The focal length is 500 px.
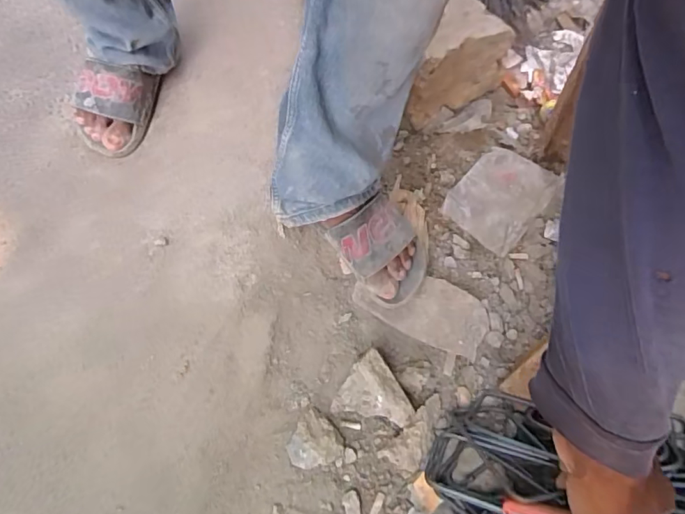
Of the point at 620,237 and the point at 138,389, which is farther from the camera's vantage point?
the point at 138,389

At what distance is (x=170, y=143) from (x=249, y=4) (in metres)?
0.34

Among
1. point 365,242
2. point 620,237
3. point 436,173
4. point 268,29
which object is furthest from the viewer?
point 268,29

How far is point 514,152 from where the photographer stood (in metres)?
0.83

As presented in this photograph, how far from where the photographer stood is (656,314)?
238mm

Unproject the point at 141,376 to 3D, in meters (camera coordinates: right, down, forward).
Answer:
(-0.236, 0.141, 0.593)

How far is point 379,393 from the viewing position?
0.58 metres

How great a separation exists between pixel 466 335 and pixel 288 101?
0.38m

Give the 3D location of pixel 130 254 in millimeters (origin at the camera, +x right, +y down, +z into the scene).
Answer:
(-285, -4, 678)

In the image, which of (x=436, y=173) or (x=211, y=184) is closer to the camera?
(x=211, y=184)

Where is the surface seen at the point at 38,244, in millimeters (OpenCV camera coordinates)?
(-410, -17, 681)

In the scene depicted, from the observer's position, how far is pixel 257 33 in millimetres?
911

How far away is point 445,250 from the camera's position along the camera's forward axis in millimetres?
754

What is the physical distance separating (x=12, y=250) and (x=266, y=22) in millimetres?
575

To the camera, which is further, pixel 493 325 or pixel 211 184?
pixel 211 184

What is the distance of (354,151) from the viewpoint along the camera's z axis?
602 mm

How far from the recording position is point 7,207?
70.6 centimetres

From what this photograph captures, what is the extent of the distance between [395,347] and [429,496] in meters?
0.18

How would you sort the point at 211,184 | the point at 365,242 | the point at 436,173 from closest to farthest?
the point at 365,242 → the point at 211,184 → the point at 436,173

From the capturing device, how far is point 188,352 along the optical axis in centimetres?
61.2

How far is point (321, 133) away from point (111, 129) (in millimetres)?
373

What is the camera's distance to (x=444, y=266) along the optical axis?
740 millimetres

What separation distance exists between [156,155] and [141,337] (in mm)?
298
